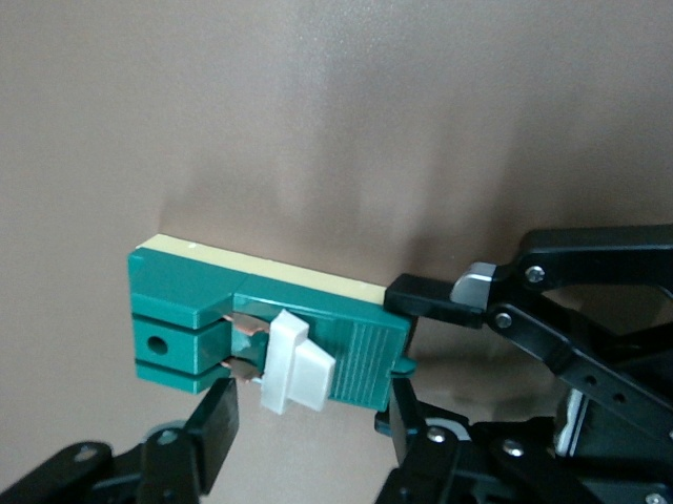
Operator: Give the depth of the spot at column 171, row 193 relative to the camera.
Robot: 17.8 cm.
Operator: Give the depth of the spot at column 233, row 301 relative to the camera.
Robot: 15.5 cm.
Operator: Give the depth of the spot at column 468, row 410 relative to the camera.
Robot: 19.1 cm.
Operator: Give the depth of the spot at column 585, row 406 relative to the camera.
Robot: 13.8 cm.
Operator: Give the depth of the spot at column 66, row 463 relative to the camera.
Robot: 10.1 cm.
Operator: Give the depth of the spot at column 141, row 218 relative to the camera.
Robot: 18.6 cm.
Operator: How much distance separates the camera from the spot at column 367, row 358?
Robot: 15.7 cm.
